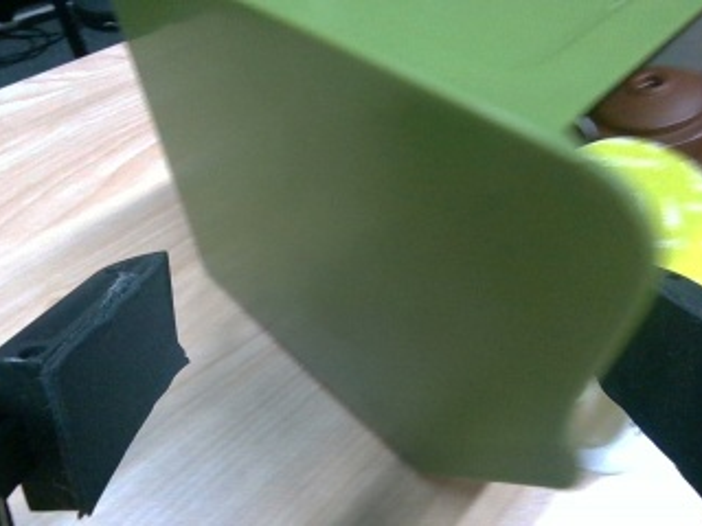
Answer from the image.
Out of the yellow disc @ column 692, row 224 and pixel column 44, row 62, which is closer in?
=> yellow disc @ column 692, row 224
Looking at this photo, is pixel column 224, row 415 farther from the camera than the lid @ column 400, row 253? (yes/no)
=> Yes.
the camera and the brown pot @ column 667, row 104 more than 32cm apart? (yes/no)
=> No.
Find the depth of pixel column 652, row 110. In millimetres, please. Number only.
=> 139
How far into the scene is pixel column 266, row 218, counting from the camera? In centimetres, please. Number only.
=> 12.5
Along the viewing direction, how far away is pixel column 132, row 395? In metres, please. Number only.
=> 0.078
